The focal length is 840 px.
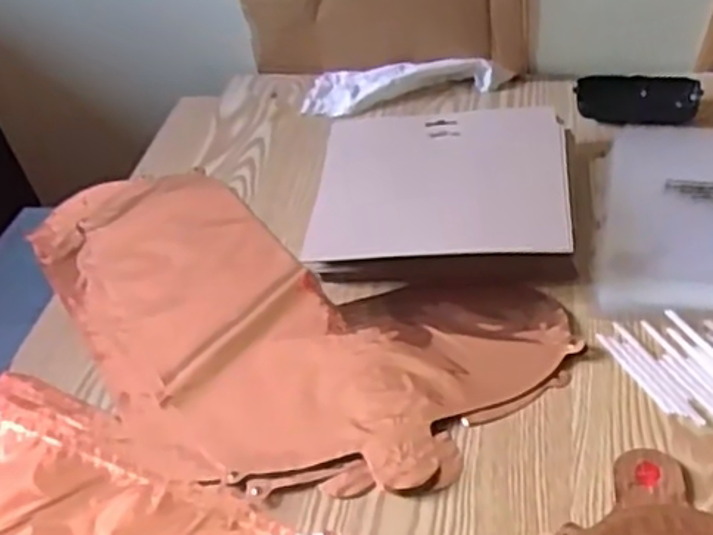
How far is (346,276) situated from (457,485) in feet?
0.69

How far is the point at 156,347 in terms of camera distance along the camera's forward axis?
637 mm

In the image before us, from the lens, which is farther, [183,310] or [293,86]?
[293,86]

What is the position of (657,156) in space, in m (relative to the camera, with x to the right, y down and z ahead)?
(0.256, -0.094, 0.692)

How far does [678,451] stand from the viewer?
482mm

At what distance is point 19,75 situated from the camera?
3.488 feet

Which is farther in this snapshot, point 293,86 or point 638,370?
point 293,86

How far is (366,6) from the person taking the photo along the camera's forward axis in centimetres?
84.3

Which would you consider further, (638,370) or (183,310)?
(183,310)

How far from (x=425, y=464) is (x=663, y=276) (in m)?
0.23

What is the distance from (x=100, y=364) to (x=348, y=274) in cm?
18.9

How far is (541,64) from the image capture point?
83.6 centimetres

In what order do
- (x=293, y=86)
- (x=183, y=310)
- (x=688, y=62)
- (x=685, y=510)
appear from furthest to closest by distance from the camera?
1. (x=293, y=86)
2. (x=688, y=62)
3. (x=183, y=310)
4. (x=685, y=510)

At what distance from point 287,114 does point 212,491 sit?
43.9 centimetres

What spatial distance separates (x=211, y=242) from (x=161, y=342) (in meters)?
0.11

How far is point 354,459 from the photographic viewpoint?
52.1 centimetres

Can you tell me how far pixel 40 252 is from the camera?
74.5 centimetres

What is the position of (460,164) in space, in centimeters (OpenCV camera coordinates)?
(8.6, -8.5, 69.2)

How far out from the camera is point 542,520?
0.46 metres

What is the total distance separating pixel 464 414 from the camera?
1.743ft

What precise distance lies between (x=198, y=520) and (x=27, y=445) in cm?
14.7

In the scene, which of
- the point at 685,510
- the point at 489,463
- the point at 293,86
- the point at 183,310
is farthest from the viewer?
the point at 293,86

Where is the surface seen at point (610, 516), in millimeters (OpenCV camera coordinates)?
(142, 139, 455)
